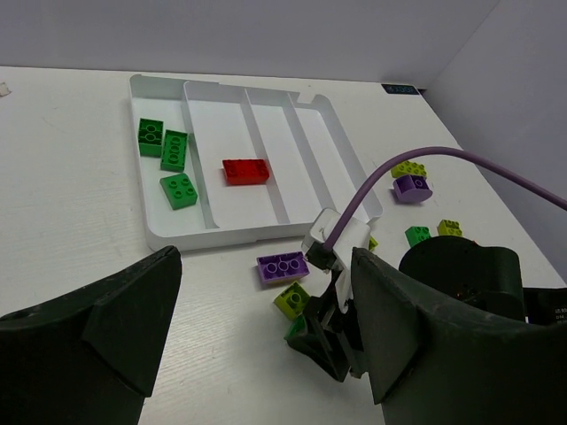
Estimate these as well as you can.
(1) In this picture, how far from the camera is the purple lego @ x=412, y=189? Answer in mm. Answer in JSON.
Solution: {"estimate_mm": 572}
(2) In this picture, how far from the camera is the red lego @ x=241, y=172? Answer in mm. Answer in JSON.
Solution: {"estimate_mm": 487}
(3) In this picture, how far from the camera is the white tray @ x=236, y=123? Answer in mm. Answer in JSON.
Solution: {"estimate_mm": 566}
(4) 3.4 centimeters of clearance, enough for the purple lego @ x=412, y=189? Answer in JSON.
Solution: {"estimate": false}
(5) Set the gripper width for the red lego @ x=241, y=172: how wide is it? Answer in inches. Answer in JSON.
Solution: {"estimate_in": 1.4}
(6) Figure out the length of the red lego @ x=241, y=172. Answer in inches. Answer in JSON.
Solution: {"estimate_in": 2.5}
